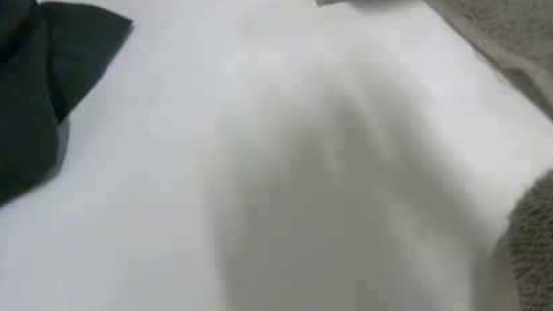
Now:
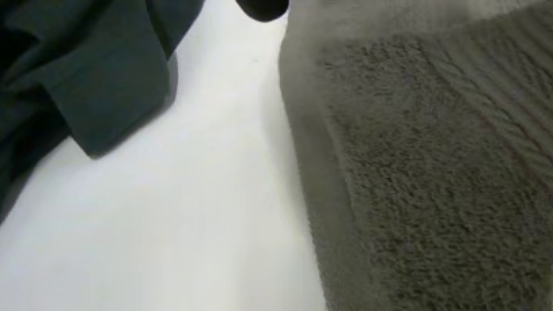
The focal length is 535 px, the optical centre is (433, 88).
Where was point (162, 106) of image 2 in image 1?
[45, 178]
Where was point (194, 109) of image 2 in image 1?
[79, 184]
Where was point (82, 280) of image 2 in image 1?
out of view
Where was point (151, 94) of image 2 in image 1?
[35, 164]
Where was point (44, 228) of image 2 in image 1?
out of view
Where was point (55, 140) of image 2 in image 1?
out of view
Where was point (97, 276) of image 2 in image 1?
out of view
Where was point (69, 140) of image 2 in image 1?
out of view
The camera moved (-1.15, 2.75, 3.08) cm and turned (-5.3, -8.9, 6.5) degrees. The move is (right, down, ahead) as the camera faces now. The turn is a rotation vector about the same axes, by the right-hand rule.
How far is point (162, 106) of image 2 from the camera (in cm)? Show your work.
In image 1: (45, 178)
Lens distortion: small
Corrected for the turn = (45, 178) rotated by (5.3, 8.9, -6.5) degrees = (172, 156)
Parallax in y = 156 − 106 = 50 px
Pixels from centre = 156 − 88 = 68 px
Depth = (focal length × move down − pixels from centre × move ahead) / parallax = (535 × 2.75 − 68 × 3.08) / 50 = (1471.25 − 209.44) / 50 = 1261.81 / 50 = 25.2 cm
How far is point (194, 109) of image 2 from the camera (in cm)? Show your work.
In image 1: (79, 184)
Lens distortion: small
Corrected for the turn = (79, 184) rotated by (5.3, 8.9, -6.5) degrees = (201, 159)
Parallax in y = 159 − 109 = 50 px
Pixels from centre = 159 − 88 = 71 px
Depth = (focal length × move down − pixels from centre × move ahead) / parallax = (535 × 2.75 − 71 × 3.08) / 50 = (1471.25 − 218.68) / 50 = 1252.57 / 50 = 25.1 cm
